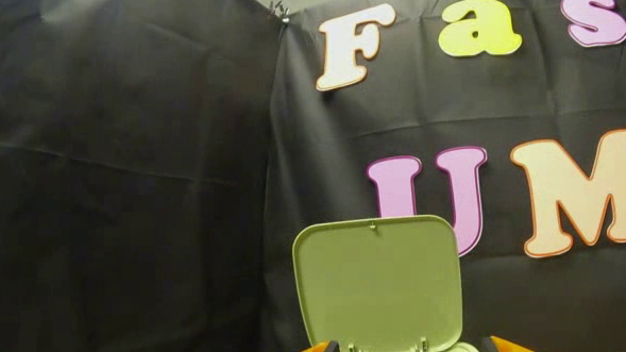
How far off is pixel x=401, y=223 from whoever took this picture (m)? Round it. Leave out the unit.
0.36

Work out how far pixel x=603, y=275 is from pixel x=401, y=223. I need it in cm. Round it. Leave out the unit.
58

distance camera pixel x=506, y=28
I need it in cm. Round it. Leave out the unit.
71

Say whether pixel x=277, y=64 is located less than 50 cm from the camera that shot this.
no

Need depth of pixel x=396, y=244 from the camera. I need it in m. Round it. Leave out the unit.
0.36

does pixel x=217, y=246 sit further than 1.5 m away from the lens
no

